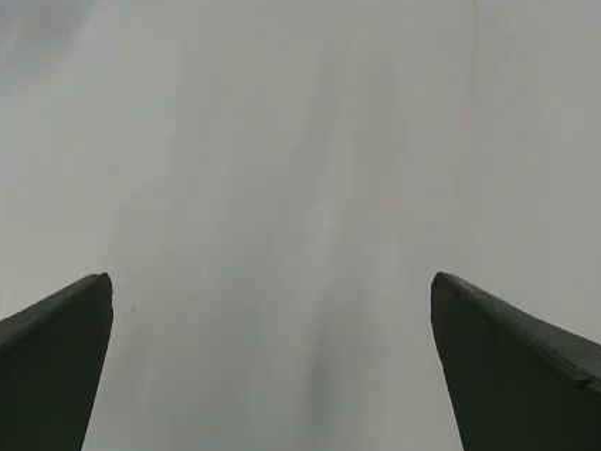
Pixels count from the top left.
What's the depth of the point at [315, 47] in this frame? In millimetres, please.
The camera is 410 mm from the point at [315, 47].
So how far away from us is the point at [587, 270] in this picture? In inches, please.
It's roughly 12.5 in from the lens.
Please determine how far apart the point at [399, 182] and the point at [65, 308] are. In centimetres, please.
26.3 cm
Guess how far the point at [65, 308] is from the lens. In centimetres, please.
About 11.6 cm.
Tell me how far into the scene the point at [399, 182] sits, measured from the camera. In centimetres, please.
Somewhere near 35.0 cm.
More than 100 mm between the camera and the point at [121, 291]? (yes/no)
yes
